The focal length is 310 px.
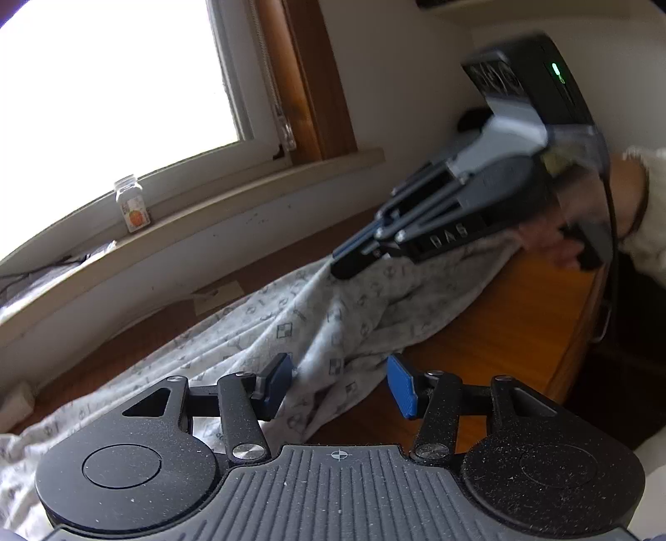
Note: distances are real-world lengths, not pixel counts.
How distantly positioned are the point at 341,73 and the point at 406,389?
557 millimetres

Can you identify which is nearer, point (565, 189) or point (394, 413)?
point (565, 189)

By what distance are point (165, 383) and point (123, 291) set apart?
0.358 m

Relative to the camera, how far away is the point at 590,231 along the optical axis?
16.1cm

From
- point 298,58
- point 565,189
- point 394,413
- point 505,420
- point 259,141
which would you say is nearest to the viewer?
point 505,420

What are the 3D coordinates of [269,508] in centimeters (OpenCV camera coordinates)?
(-1.1, 3.6, 4.0)

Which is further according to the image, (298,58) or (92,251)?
(298,58)

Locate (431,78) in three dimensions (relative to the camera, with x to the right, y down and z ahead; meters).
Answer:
(0.221, -0.504, 0.611)

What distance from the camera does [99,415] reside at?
0.195 meters

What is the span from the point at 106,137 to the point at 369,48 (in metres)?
0.520

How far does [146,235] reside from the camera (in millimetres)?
332

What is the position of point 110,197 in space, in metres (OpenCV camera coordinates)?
(-0.365, -0.142, 0.384)

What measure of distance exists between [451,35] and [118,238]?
0.942 m

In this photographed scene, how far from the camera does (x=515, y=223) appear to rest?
135 mm

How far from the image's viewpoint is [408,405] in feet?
0.361

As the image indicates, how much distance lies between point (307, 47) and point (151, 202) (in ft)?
1.201

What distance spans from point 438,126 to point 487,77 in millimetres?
597

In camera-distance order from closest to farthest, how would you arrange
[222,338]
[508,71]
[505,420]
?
[505,420]
[508,71]
[222,338]

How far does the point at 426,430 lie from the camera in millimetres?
69

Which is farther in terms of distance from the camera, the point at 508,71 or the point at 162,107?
the point at 162,107

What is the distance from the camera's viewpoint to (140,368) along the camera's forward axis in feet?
0.871

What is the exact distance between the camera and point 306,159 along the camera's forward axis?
1.735 ft

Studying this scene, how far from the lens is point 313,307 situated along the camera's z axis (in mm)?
203
